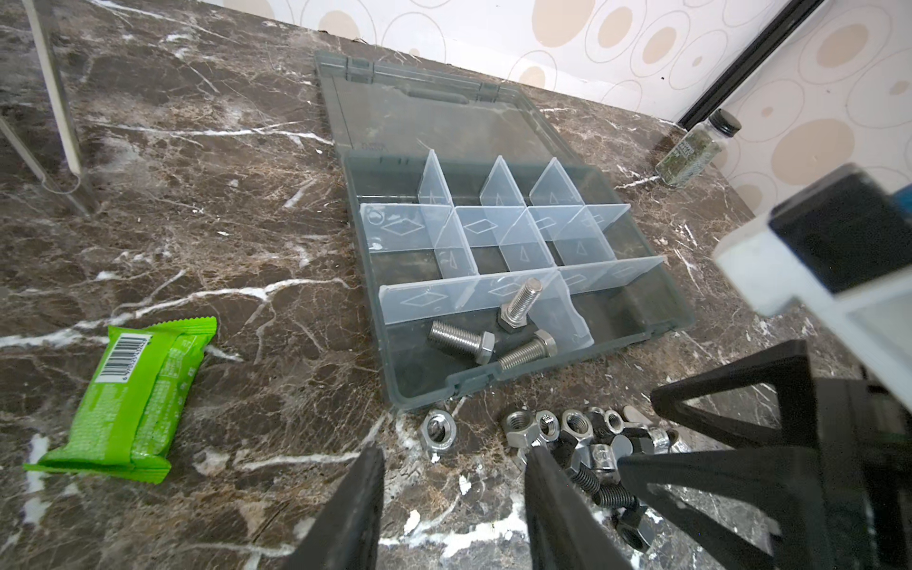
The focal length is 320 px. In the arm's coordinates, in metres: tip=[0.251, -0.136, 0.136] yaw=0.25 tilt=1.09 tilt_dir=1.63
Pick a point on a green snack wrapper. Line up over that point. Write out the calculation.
Green snack wrapper: at (134, 390)
Spot straight below the gripper: (379, 494)
Offset right in the picture: about -0.134 m
Offset up in the picture: about 0.041 m
Picture right, in the arm's axes = (cos(yaw), sin(yaw)) = (cos(0.25), sin(0.25)) = (0.969, 0.247)
Picture up, in the arm's axes = (-sin(yaw), cos(yaw)) = (-0.247, 0.969)
Move = offset right * picture right + offset up * picture up = -0.134 * (0.969, 0.247) + 0.041 * (-0.247, 0.969) = (-0.140, 0.007) m
Target = tip + move = (0.251, -0.136) + (-0.140, 0.007) = (0.111, -0.129) m
Distance to move = sqrt((-0.140)^2 + 0.007^2) = 0.140 m
Lined up already (within 0.02 m)? 0.140 >= 0.02, so no
